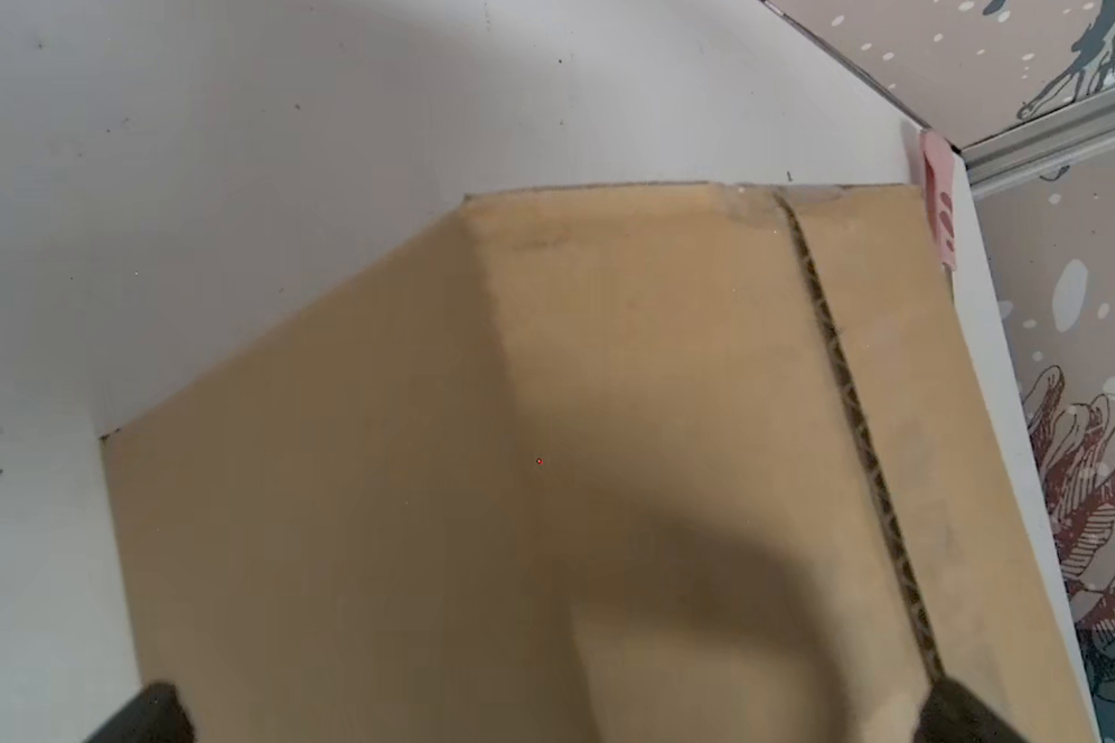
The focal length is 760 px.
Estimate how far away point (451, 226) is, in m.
0.097
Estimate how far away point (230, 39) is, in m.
0.253
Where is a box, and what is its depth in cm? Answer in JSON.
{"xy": [607, 726], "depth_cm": 8.5}
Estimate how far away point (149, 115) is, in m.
0.228
